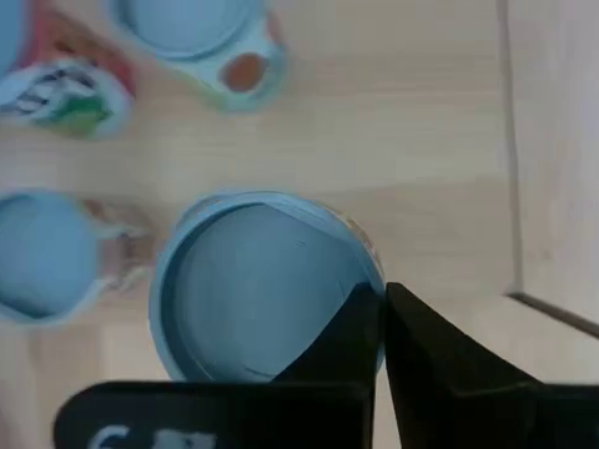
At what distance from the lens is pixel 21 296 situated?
20.9 cm

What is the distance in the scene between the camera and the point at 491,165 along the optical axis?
0.765ft

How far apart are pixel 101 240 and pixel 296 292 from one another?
13.1 centimetres

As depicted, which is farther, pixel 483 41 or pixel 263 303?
pixel 483 41

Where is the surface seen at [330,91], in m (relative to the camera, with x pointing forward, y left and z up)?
(0.243, -0.019, 0.080)

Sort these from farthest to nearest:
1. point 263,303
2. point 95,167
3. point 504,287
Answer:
point 95,167 → point 504,287 → point 263,303

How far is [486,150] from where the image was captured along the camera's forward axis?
0.766ft

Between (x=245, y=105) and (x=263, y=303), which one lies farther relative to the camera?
(x=245, y=105)

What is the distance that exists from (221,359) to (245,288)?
2.2 cm

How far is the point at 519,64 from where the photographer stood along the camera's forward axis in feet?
0.760

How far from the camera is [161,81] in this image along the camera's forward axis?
0.831 ft

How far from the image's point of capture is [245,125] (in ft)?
0.814

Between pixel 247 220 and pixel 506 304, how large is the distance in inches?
9.33

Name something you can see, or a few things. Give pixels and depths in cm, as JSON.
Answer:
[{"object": "pale-blue-topped round tin", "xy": [263, 286], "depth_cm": 11.6}]

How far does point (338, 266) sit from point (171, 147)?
0.175 metres

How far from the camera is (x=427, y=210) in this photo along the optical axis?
9.33 inches

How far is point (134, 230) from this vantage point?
23.7 cm

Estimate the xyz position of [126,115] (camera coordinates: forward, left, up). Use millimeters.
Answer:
(250, 102, 65)
